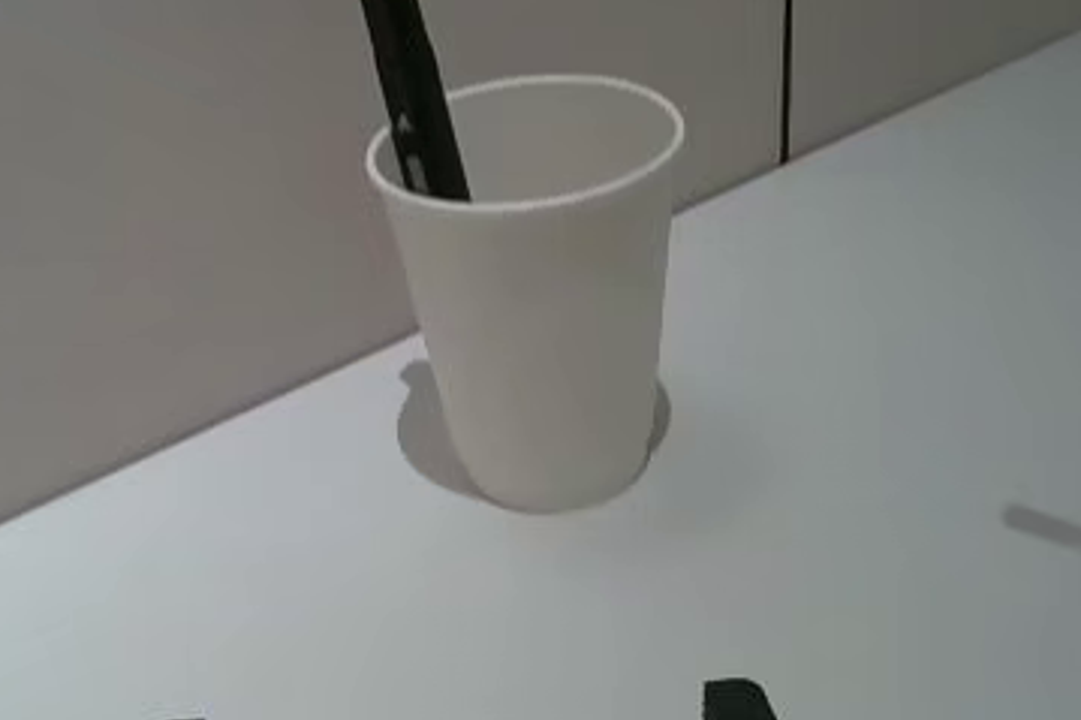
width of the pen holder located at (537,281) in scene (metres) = 0.071
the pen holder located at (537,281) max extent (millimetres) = 134
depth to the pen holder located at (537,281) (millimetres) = 312
